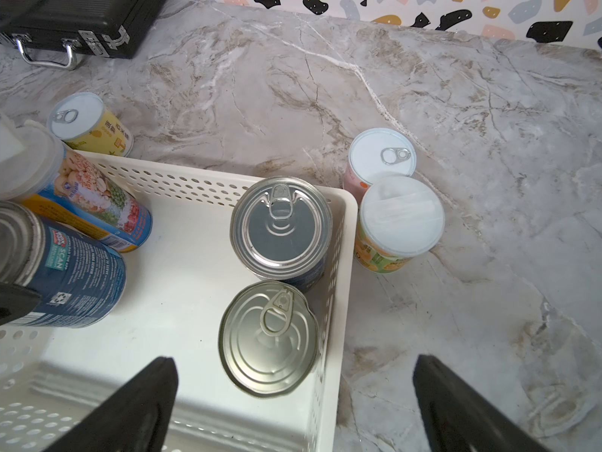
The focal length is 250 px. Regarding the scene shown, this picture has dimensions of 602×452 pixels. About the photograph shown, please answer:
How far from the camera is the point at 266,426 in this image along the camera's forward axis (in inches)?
10.05

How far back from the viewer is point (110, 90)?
426 millimetres

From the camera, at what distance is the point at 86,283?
22.1 cm

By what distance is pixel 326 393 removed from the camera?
0.193 meters

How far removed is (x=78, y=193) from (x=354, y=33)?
471 millimetres

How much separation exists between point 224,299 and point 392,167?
9.42 inches

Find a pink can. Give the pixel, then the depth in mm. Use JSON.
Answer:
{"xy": [382, 161], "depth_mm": 288}

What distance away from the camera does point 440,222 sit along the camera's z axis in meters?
0.231

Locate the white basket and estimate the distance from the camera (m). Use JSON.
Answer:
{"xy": [348, 234], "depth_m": 0.231}

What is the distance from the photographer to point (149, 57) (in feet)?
1.479

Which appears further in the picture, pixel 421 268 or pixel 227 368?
pixel 421 268

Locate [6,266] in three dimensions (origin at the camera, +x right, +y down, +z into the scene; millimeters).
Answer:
(-206, 26, 174)

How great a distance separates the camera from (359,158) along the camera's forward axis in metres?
0.290

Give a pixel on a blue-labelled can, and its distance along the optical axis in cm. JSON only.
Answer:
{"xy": [39, 258], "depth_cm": 18.2}

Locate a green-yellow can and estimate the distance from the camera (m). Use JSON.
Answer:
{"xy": [399, 223], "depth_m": 0.234}

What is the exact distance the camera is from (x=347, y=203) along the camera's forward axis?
0.240 metres

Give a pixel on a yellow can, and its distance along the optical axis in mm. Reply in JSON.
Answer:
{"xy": [92, 123], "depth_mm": 323}

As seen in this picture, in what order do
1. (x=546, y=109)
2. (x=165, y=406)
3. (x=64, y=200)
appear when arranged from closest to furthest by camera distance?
1. (x=165, y=406)
2. (x=64, y=200)
3. (x=546, y=109)

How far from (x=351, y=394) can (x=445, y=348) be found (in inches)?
4.35

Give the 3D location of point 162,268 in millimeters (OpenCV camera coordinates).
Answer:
(-173, 49, 314)

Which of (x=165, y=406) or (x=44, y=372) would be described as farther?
(x=44, y=372)

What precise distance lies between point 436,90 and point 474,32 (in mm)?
168
